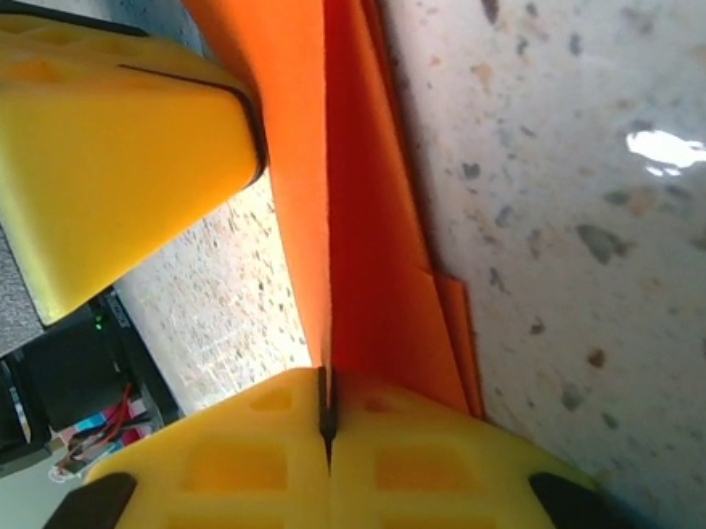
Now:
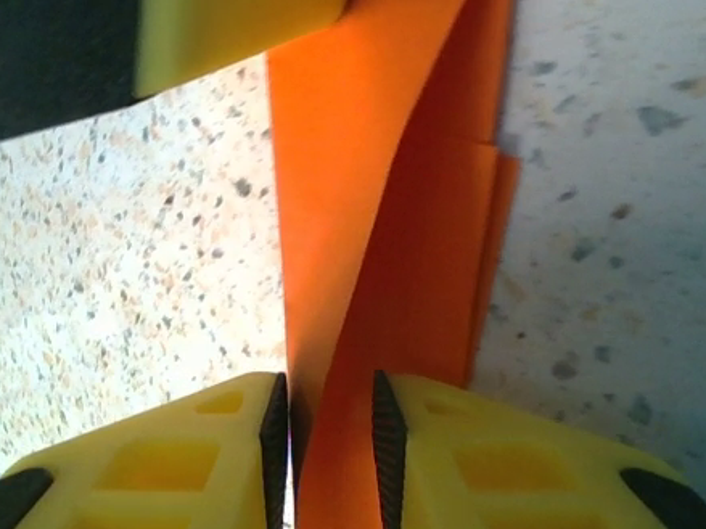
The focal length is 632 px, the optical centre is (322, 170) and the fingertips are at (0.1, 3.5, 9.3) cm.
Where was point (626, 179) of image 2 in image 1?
[590, 317]
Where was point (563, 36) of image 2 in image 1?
[477, 131]
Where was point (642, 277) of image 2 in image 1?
[643, 447]
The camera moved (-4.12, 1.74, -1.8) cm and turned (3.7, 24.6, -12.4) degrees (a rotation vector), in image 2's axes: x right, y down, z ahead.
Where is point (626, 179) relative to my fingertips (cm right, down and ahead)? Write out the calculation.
In image 1: (590, 317)
Lens distortion: small
Corrected for the turn = (590, 317) rotated by (-3.7, -24.6, 12.4) degrees = (269, 372)
Parallax in x = 269 − 626 = -357 px
Pixels from centre = 269 − 322 = -53 px
Depth = (focal length × move right − pixels from centre × move ahead) / parallax = (632 × (-4.12) − (-53) × (-1.8)) / (-357) = (-2603.84 − 95.4) / (-357) = -2699.24 / (-357) = 7.6 cm
Right of the camera = (x − centre x) × depth / focal length = (626 − 322) × 7.6 / 632 = 3.7 cm
Down from the camera = (y − centre y) × depth / focal length = (179 − 170) × 7.6 / 632 = 0.1 cm
From the fingertips = (right, down, depth) − fingertips = (3.7, 0.1, 7.6) − (0.1, 3.5, 9.3) = (3.6, -3.4, -1.7) cm
Between the fingers? no
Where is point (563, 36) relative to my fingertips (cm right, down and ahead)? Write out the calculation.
In image 1: (477, 131)
Lens distortion: small
Corrected for the turn = (477, 131) rotated by (-3.7, -24.6, 12.4) degrees = (203, 177)
Parallax in x = 203 − 563 = -360 px
Pixels from centre = 203 − 322 = -119 px
Depth = (focal length × move right − pixels from centre × move ahead) / parallax = (632 × (-4.12) − (-119) × (-1.8)) / (-360) = (-2603.84 − 214.2) / (-360) = -2818.04 / (-360) = 7.8 cm
Right of the camera = (x − centre x) × depth / focal length = (563 − 322) × 7.8 / 632 = 3.0 cm
Down from the camera = (y − centre y) × depth / focal length = (36 − 170) × 7.8 / 632 = -1.7 cm
From the fingertips = (right, down, depth) − fingertips = (3.0, -1.7, 7.8) − (0.1, 3.5, 9.3) = (2.9, -5.2, -1.5) cm
Between the fingers? no
